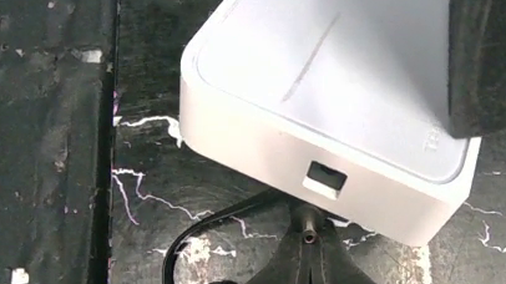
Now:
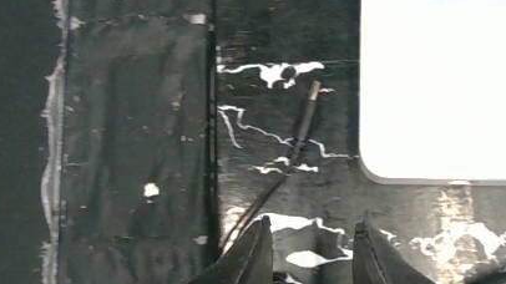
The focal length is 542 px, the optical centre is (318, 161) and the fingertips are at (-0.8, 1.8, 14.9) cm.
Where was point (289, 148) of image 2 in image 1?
[201, 226]
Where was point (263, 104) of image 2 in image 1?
[169, 168]
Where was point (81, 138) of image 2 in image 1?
out of view
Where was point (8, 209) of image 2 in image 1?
out of view
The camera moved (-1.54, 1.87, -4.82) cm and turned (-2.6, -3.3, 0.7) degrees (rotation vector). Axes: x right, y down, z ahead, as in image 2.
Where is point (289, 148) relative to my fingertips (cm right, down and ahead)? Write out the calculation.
Same point in image 1: (201, 226)
Lens distortion: small
With the camera's turn undone = (201, 226) rotated by (2.6, 3.3, -0.7) degrees = (234, 202)
Disparity in x = 234 − 289 = -55 px
Pixels from centre = 234 − 318 = -84 px
Depth = (focal length × move right − pixels from centre × move ahead) / disparity = (542 × (-1.54) − (-84) × (-4.82)) / (-55) = (-834.68 − 404.88) / (-55) = -1239.56 / (-55) = 22.5 cm
Right of the camera = (x − centre x) × depth / focal length = (289 − 318) × 22.5 / 542 = -1.2 cm
Down from the camera = (y − centre y) × depth / focal length = (148 − 161) × 22.5 / 542 = -0.5 cm
From the fingertips = (right, down, depth) − fingertips = (-1.2, -0.5, 22.5) − (-0.8, 1.8, 14.9) = (-0.4, -2.3, 7.6) cm
Between the fingers? no
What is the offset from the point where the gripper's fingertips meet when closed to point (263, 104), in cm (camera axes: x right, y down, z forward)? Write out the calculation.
Same point in image 1: (169, 168)
Lens distortion: small
With the camera's turn undone = (169, 168) rotated by (2.6, 3.3, -0.7) degrees = (202, 145)
Disparity in x = 202 − 263 = -61 px
Pixels from centre = 202 − 318 = -116 px
Depth = (focal length × move right − pixels from centre × move ahead) / disparity = (542 × (-1.54) − (-116) × (-4.82)) / (-61) = (-834.68 − 559.12) / (-61) = -1393.8 / (-61) = 22.8 cm
Right of the camera = (x − centre x) × depth / focal length = (263 − 318) × 22.8 / 542 = -2.3 cm
Down from the camera = (y − centre y) × depth / focal length = (104 − 161) × 22.8 / 542 = -2.4 cm
From the fingertips = (right, down, depth) − fingertips = (-2.3, -2.4, 22.8) − (-0.8, 1.8, 14.9) = (-1.5, -4.2, 7.9) cm
Between the fingers? no
